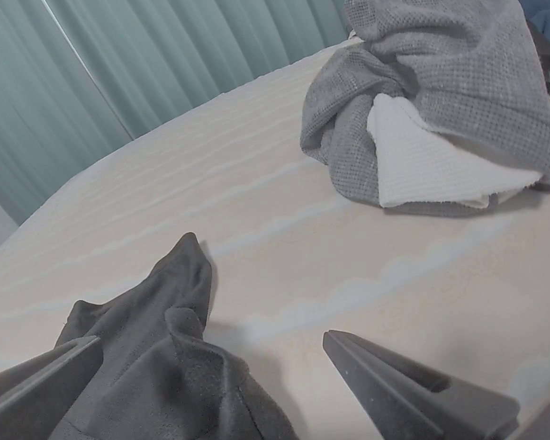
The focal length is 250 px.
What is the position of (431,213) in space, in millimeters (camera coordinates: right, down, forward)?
(98, -4, 147)

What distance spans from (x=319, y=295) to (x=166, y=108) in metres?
1.422

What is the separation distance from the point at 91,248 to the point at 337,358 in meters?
0.333

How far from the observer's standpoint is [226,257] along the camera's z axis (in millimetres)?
180

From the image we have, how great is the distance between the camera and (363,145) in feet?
0.577

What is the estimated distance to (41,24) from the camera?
74.3 centimetres

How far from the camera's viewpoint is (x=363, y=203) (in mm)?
177

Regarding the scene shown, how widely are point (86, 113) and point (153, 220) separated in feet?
4.817

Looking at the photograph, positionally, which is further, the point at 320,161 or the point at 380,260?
the point at 320,161

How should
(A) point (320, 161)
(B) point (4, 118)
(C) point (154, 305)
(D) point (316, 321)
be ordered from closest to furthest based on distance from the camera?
(D) point (316, 321), (C) point (154, 305), (A) point (320, 161), (B) point (4, 118)

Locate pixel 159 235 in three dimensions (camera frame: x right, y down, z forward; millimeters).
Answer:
(-119, 17, 238)

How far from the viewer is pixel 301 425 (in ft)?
0.284

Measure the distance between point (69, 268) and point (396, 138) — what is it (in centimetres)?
38.5

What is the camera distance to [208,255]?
187 millimetres

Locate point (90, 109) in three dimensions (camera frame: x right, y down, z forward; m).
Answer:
(-1.078, -0.693, 1.123)

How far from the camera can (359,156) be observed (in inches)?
6.89

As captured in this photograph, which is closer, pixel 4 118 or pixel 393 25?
pixel 393 25

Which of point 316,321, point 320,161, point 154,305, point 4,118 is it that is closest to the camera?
point 316,321

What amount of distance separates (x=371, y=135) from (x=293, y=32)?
1.316 meters

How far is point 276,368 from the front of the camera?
109 millimetres

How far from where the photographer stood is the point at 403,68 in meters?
0.167

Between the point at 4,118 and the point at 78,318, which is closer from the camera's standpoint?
the point at 78,318

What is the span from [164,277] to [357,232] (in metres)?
0.135
